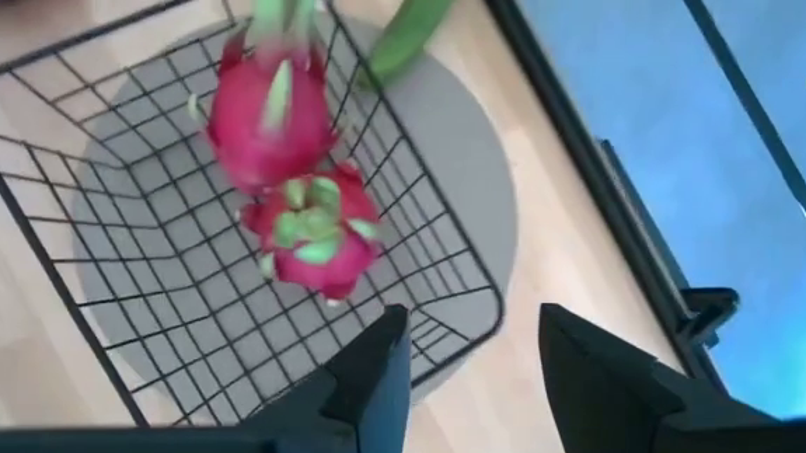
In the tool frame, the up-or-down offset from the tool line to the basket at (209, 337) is 13.8 cm down.
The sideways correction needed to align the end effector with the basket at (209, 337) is 18.2 cm to the left.
